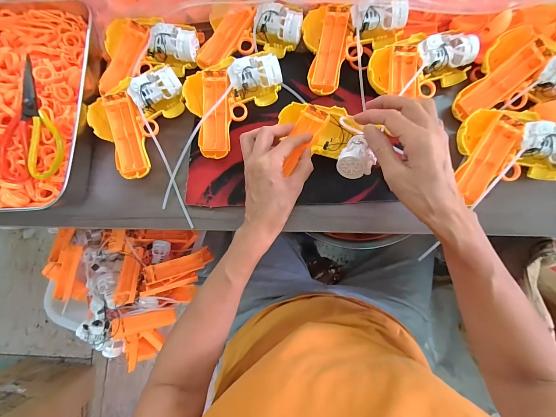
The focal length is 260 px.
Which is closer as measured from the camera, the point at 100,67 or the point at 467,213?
the point at 467,213

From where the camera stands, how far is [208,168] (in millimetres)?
360

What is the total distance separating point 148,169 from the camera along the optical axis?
1.152 ft

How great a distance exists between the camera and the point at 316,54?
1.182 feet

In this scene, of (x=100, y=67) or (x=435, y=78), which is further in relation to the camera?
(x=100, y=67)

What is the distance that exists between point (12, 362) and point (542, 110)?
1887mm

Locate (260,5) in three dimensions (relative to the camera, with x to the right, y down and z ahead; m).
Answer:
(-0.025, -0.287, 0.361)

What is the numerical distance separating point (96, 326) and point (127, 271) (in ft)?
0.420

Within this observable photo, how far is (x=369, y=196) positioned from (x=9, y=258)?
1544 millimetres

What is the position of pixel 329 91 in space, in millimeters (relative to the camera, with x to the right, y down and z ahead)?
(72, -163, 356)

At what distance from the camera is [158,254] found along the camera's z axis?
1.754 ft

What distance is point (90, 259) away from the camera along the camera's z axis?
21.40 inches

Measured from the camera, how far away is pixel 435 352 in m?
0.678

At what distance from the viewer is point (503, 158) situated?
0.317 meters

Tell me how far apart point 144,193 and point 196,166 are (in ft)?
0.278

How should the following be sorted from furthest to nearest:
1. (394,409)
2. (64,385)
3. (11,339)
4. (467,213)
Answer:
(11,339)
(64,385)
(467,213)
(394,409)

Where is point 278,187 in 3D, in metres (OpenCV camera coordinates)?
(0.000, -0.023, 0.280)

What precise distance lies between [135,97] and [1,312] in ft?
4.876

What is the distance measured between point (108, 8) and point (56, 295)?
536 millimetres

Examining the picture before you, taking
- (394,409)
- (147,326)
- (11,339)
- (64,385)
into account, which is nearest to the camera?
(394,409)

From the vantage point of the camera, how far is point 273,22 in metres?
0.353

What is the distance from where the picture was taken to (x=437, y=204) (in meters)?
0.238

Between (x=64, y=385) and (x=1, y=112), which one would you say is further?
(x=64, y=385)
